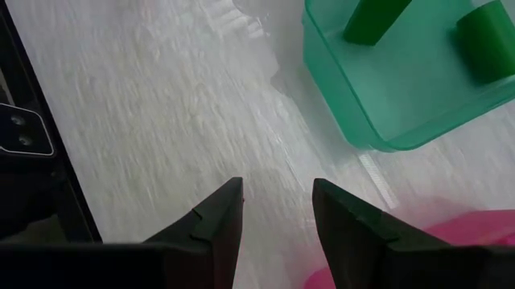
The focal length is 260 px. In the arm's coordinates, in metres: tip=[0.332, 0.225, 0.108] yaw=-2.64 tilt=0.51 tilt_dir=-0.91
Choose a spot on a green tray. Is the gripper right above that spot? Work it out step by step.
Green tray: pixel (403, 92)
Where the gripper would land: (281, 185)
Offset right in the picture ≈ 0.111 m
Offset up in the picture ≈ 0.083 m
Picture right, in the arm's axes = (cos(yaw), sin(yaw)) = (cos(-2.64), sin(-2.64)) = (-0.877, -0.481)
Picture up, in the arm's axes = (-sin(yaw), cos(yaw)) = (0.481, -0.877)
Move = offset right × picture right + offset up × picture up = 0.111 × (-0.877, -0.481) + 0.083 × (0.481, -0.877) = (-0.057, -0.126) m
New position = tip + move = (0.332, 0.225) + (-0.057, -0.126) = (0.275, 0.099) m
Length of the move = √((-0.057)² + (-0.126)²) = 0.138 m
Lined up (within 0.02 m)? 0.138 ≥ 0.02, so no
